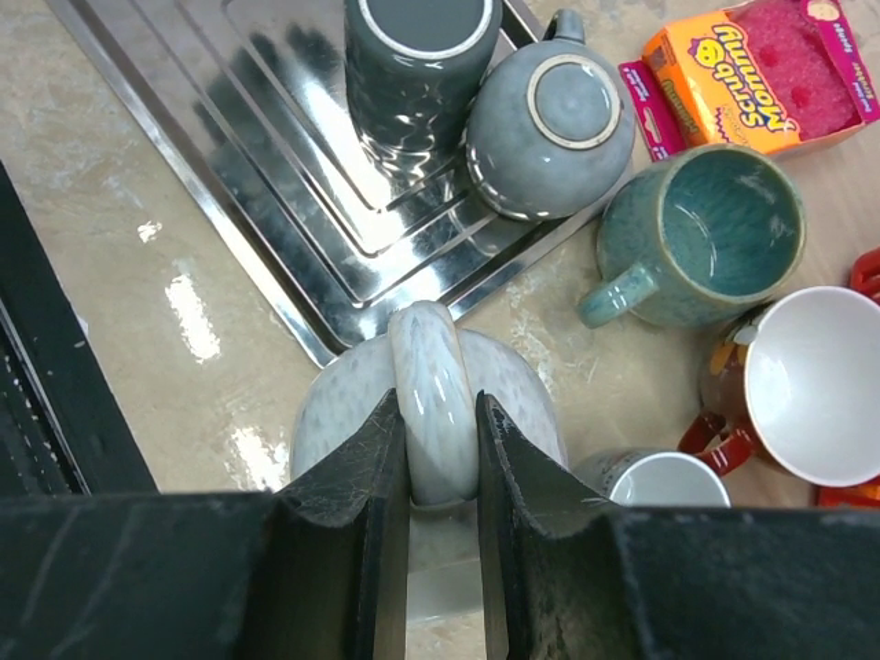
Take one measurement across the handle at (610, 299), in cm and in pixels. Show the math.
True span: about 4.6 cm
Endpoints: (580, 319), (650, 275)
Span in the image = sqrt((650 - 580)^2 + (319 - 275)^2) = 83 px
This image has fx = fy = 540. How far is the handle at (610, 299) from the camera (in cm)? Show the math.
Depth = focal length * true span / span in the image = 540 * 4.6 / 83 = 29.9 cm
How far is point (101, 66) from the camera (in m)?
0.339
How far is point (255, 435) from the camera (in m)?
0.333
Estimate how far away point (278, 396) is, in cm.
33.7
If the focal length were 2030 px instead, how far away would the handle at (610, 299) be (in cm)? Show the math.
Depth = focal length * true span / span in the image = 2030 * 4.6 / 83 = 112.5 cm
